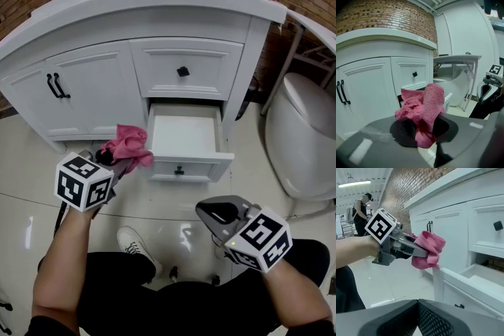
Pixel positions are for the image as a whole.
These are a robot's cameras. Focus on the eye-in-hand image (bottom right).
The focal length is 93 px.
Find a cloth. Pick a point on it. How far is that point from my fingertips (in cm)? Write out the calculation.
Where the fingertips would meet: at (412, 298), depth: about 10.7 cm
Cloth: at (429, 249), depth: about 25.9 cm
Ahead = object depth - fingertip depth = 25.9 - 10.7 = 15.2 cm
Right of the fingertips: about 3.9 cm
Down from the fingertips: about -6.8 cm
Distance = sqrt(ahead^2 + right^2 + down^2) = sqrt(15.2^2 + 3.9^2 + (-6.8)^2) = 17.1 cm
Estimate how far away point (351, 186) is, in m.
3.214
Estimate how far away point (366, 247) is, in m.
0.246
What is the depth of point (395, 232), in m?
0.251
